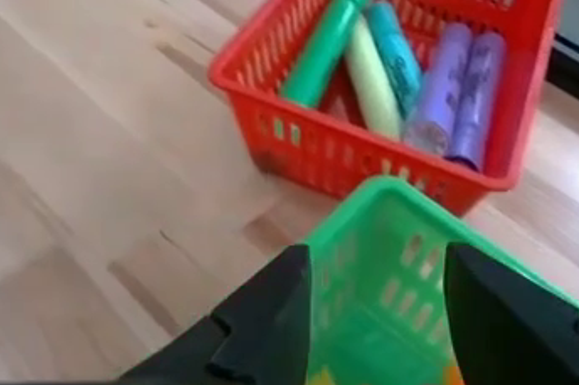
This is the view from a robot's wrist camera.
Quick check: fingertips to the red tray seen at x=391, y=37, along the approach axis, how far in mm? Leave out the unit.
184
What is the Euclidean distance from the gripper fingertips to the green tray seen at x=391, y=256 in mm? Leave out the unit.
74
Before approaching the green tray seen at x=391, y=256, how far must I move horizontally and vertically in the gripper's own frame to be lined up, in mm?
right: 9, down: 35
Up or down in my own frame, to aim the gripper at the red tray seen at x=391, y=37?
up
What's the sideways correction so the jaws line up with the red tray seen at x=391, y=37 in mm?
right: 18
